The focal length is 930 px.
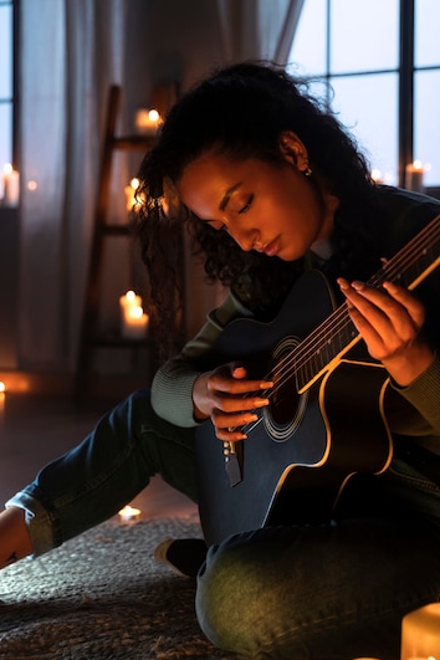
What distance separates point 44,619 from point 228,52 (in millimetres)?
2499

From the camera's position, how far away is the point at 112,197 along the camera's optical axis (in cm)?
370

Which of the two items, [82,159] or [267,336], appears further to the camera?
[82,159]

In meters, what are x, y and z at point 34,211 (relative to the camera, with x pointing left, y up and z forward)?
(0.77, 0.49, 3.86)

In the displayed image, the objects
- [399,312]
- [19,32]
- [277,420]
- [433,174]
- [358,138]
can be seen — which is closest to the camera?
[399,312]

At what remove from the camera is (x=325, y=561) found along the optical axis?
3.64ft

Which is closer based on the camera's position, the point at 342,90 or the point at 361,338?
the point at 361,338

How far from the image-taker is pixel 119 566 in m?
1.62

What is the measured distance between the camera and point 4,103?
440 cm

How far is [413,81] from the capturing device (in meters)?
3.42

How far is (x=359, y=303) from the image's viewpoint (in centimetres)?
96

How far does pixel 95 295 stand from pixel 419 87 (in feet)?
4.77

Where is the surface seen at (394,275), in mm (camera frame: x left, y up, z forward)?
(-188, 59, 1003)

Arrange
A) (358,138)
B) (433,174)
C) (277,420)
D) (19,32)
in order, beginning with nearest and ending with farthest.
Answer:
(277,420) < (358,138) < (433,174) < (19,32)

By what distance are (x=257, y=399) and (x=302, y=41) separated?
2.67 metres

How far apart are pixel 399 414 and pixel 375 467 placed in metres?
0.08

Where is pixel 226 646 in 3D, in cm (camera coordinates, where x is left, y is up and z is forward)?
(-1, -40, 116)

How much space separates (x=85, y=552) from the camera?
171 centimetres

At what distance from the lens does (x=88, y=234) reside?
3774mm

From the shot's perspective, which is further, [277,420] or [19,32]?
[19,32]

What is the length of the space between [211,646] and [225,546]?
16 centimetres

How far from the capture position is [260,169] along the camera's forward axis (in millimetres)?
1269

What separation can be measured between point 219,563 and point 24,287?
2.89 metres
